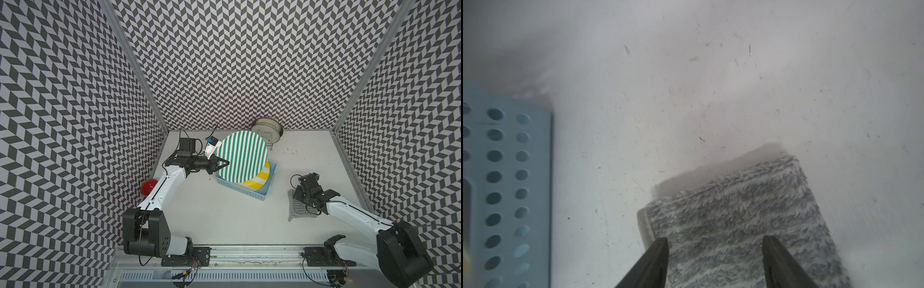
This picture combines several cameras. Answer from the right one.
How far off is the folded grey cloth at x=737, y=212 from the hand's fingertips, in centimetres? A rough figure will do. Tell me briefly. 3 cm from the fingertips.
